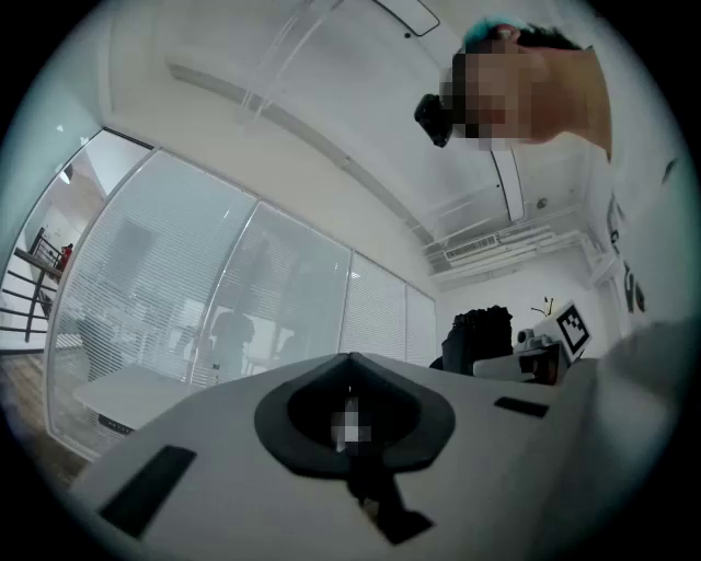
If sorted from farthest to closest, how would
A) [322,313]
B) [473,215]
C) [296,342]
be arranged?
[473,215], [322,313], [296,342]

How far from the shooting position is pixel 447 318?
10.192 feet

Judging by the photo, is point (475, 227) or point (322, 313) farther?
point (475, 227)

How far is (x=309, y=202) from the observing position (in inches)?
66.68

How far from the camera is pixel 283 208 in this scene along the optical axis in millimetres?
1467

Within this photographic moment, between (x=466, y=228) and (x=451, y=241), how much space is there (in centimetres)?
43.5

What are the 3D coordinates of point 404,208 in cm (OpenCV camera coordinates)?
(95.3, -123.4, 270.4)

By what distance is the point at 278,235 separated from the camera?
4.561ft

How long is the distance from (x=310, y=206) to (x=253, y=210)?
2.032 ft

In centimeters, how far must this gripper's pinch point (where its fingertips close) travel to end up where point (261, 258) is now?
136.4

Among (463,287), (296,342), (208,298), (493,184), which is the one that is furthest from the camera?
(463,287)

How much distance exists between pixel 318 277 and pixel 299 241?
0.39 metres

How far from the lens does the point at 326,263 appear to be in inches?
65.53

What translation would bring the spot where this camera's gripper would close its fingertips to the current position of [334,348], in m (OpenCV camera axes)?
(-0.157, 0.606, 1.362)

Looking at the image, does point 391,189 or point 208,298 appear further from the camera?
point 391,189

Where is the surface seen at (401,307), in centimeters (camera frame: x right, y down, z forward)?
(74.2, 41.9, 233.0)

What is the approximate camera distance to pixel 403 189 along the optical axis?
235.2 centimetres

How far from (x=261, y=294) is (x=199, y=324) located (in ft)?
1.60

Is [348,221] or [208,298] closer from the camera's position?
[208,298]

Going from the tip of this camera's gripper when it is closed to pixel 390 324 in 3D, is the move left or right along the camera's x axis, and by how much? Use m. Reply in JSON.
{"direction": "right", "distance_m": 0.512}

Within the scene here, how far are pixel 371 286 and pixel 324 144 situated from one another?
2.05 metres

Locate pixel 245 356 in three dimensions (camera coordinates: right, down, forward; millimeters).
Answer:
(-736, 550, 986)

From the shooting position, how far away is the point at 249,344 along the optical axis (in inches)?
40.36

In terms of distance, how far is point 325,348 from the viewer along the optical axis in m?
1.41

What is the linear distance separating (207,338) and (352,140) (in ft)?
8.50

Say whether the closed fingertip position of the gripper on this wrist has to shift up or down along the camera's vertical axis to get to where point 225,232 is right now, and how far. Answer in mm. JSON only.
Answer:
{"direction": "up", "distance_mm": 411}

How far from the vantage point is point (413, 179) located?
7.127 feet
